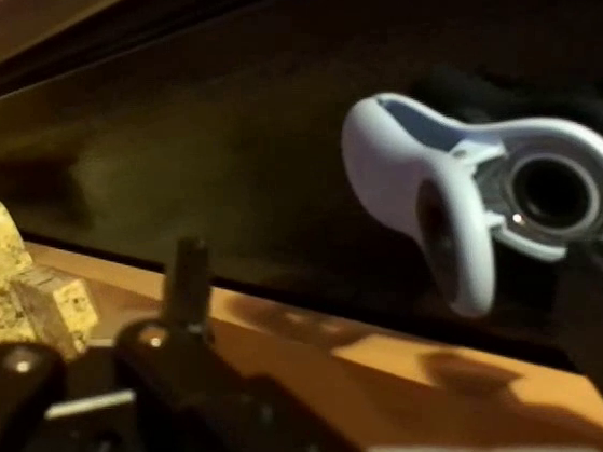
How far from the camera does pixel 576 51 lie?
0.570 ft

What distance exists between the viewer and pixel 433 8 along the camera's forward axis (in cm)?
20.0

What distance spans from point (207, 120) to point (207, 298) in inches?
7.59

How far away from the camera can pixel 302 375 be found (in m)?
0.27

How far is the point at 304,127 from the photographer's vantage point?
0.27 m

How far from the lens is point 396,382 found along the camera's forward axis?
228 mm

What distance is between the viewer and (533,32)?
7.08 inches

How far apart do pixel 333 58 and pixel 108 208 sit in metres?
0.27

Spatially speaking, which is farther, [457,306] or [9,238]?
[9,238]

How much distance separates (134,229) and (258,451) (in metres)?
0.37

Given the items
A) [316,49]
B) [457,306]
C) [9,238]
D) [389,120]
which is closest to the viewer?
[457,306]

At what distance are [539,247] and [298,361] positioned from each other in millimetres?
114

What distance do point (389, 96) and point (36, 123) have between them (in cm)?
38.8

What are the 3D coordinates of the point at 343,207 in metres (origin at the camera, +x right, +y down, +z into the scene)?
(0.014, -0.006, 0.264)

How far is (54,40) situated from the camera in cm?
41.6

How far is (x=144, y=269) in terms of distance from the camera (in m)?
0.43

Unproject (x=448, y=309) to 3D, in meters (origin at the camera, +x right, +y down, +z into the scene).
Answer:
(0.044, 0.025, 0.241)

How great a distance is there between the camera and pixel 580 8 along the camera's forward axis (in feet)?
0.56

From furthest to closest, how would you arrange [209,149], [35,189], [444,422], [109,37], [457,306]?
[35,189] > [109,37] > [209,149] > [444,422] > [457,306]

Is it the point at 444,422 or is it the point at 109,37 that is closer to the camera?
the point at 444,422

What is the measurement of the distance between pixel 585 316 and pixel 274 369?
0.16 meters

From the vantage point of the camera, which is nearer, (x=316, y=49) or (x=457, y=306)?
(x=457, y=306)

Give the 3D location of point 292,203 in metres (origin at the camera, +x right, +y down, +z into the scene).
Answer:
(-0.003, -0.008, 0.290)
